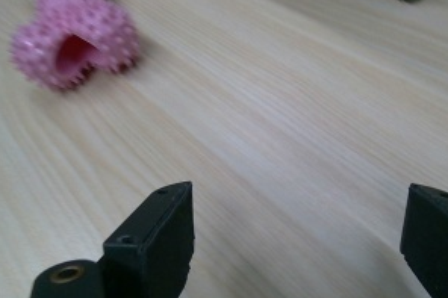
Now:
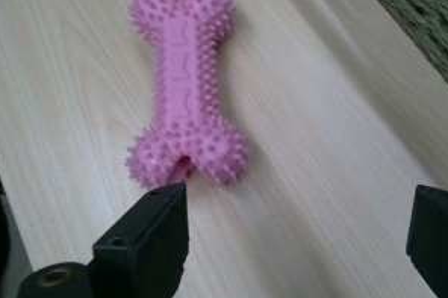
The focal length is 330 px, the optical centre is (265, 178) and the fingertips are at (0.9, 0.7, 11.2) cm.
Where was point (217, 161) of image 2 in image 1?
[106, 36]
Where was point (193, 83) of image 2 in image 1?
out of view
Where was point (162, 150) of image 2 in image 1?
[42, 28]
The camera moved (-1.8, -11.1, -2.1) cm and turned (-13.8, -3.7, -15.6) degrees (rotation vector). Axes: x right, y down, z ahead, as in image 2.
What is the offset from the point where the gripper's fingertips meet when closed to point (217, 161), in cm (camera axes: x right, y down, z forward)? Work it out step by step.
Same point in image 1: (106, 36)
Lens distortion: small
Corrected for the turn = (106, 36) rotated by (13.8, 3.7, 15.6) degrees = (169, -108)
Parallax in y = -108 − 161 = -269 px
Pixels from centre = -108 − 178 = -286 px
Depth = (focal length × move down − pixels from centre × move ahead) ÷ parallax = (330 × (-11.1) − (-286) × (-2.1)) ÷ (-269) = (-3663 − 600.6) ÷ (-269) = -4263.6 ÷ (-269) = 15.8 cm
Right of the camera = (x − centre x) × depth ÷ focal length = (217 − 265) × 15.8 ÷ 330 = -2.3 cm
Down from the camera = (y − centre y) × depth ÷ focal length = (161 − 178) × 15.8 ÷ 330 = -0.8 cm
Offset = (right, down, depth) − fingertips = (-2.3, -0.8, 15.8) − (0.9, 0.7, 11.2) = (-3.2, -1.5, 4.6) cm
Would the fingertips close on that exact spot? no
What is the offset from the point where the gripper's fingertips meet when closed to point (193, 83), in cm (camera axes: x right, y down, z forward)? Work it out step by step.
Same point in image 1: out of view, so can't triangulate
Depth ≈ 16.2 cm
Right of the camera = (x − centre x) × depth ÷ focal length = (193 − 265) × 16.2 ÷ 330 = -3.5 cm
Down from the camera = (y − centre y) × depth ÷ focal length = (83 − 178) × 16.2 ÷ 330 = -4.7 cm
Offset = (right, down, depth) − fingertips = (-3.5, -4.7, 16.2) − (0.9, 0.7, 11.2) = (-4.4, -5.4, 5.0) cm
Would the fingertips close on that exact spot? no
